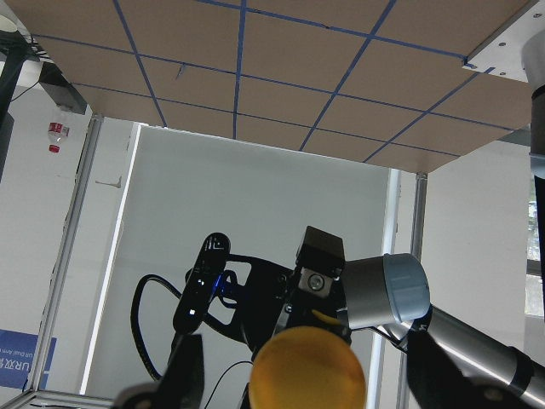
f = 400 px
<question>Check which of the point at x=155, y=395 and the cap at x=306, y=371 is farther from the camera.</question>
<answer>cap at x=306, y=371</answer>
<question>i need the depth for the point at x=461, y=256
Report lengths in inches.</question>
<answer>98.9</answer>
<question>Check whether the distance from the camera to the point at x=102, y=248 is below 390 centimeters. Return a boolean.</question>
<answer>True</answer>
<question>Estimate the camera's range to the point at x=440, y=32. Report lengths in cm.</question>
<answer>69.5</answer>
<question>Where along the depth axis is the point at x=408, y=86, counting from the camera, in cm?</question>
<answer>88.9</answer>
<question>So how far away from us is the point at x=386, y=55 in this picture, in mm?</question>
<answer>788</answer>
